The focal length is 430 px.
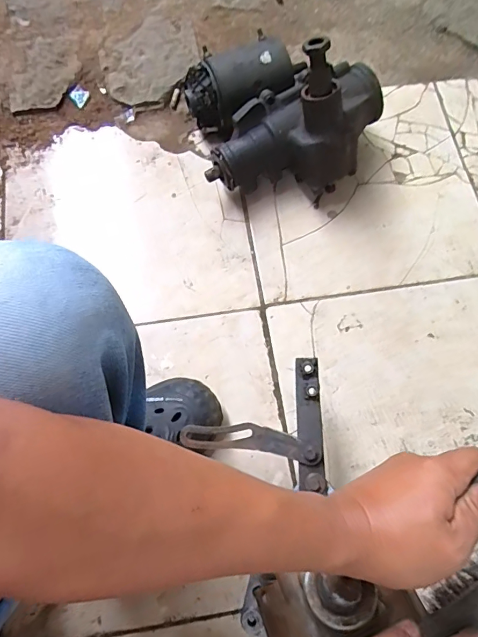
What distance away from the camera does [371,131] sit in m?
0.725

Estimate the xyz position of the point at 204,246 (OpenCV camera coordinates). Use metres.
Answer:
(-0.055, -0.116, 0.691)

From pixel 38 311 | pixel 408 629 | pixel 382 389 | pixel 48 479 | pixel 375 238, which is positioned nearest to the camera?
pixel 48 479

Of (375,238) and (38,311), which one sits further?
(375,238)

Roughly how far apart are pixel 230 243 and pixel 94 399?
0.498m

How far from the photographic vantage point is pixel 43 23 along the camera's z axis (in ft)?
2.471

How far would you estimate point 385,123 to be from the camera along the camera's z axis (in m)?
0.732

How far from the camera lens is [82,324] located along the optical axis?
21.9 centimetres

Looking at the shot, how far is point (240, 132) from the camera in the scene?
636mm

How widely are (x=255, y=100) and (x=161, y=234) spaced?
0.245 metres

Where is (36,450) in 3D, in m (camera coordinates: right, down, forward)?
(-0.081, 0.053, 0.171)

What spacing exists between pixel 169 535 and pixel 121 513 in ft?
0.090

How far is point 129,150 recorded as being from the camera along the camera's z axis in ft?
2.408

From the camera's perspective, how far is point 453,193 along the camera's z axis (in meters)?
0.704

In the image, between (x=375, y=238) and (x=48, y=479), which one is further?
(x=375, y=238)

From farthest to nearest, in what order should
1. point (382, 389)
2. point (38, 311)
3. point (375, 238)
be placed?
1. point (375, 238)
2. point (382, 389)
3. point (38, 311)

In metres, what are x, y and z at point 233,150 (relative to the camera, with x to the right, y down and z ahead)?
(-0.008, -0.251, 0.641)

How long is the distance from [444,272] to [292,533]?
1.828ft

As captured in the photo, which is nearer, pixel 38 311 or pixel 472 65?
pixel 38 311

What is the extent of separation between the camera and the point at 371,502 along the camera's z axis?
0.275 m

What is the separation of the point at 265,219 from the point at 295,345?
0.706ft

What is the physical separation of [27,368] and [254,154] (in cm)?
51.8

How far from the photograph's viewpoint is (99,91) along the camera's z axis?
29.61 inches
